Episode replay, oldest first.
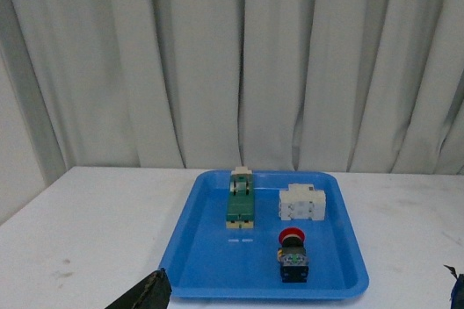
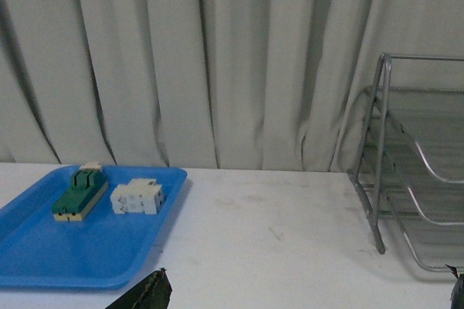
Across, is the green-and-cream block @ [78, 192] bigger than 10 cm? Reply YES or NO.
NO
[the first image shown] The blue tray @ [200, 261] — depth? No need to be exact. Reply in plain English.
Maybe 49 cm.
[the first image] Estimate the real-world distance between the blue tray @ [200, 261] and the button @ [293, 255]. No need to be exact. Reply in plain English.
Approximately 13 cm.
